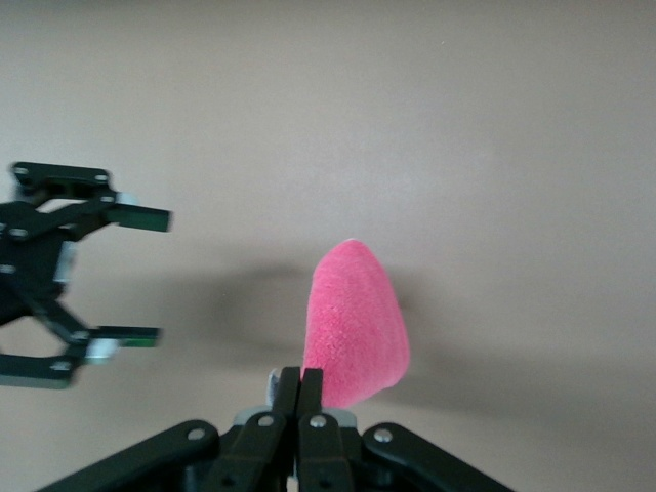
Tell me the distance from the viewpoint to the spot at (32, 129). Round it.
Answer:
approximately 66 centimetres
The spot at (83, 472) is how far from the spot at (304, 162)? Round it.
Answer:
approximately 48 centimetres
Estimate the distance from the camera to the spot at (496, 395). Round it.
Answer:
approximately 48 centimetres
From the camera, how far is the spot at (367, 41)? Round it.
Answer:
approximately 52 centimetres
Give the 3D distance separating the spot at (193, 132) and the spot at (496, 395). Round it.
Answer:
approximately 54 centimetres
